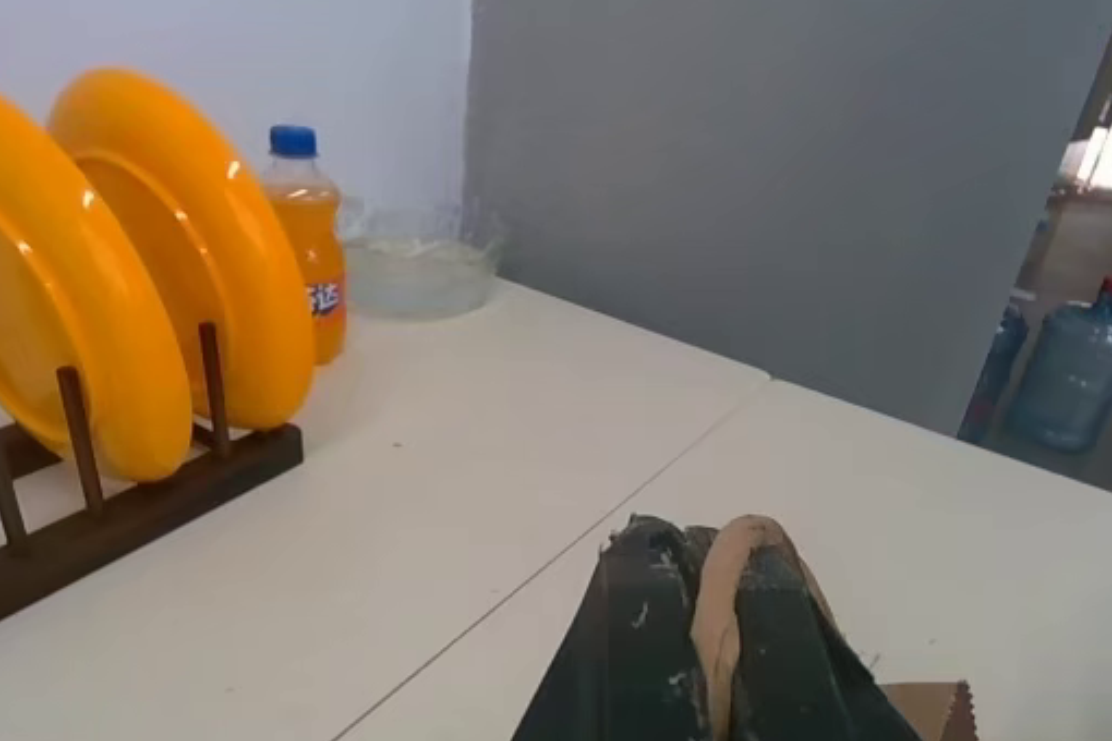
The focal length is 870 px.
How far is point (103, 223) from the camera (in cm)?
31.9
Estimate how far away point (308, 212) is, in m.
0.553
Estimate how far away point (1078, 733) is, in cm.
38.6
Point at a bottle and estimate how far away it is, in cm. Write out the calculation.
Location: (306, 201)
Opposite edges: (282, 126), (345, 332)
Apparent span = √((345 - 282)² + (332 - 126)²) = 215 px
True span ≈ 14.3 cm
Distance = focal length · true span / apparent span = 870 · 14.3 / 215 = 57.9 cm
